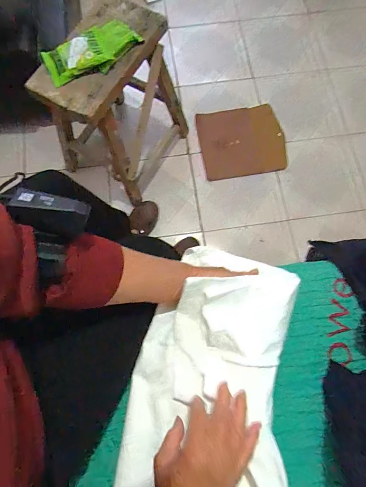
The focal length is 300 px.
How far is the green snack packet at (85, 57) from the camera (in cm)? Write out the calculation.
Endpoints: (50, 78), (139, 34)
Actual size: about 22.9 cm
Size in pixels = sqrt((139 - 50)^2 + (78 - 34)^2) = 99 px
Distance from the camera = focal length * actual size / size in pixels = 300 * 22.9 / 99 = 69.4 cm
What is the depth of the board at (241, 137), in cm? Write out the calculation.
Endpoints: (200, 148), (284, 135)
Actual size: about 32.6 cm
Size in pixels = sqrt((284 - 200)^2 + (148 - 135)^2) = 85 px
Distance from the camera = focal length * actual size / size in pixels = 300 * 32.6 / 85 = 115.1 cm
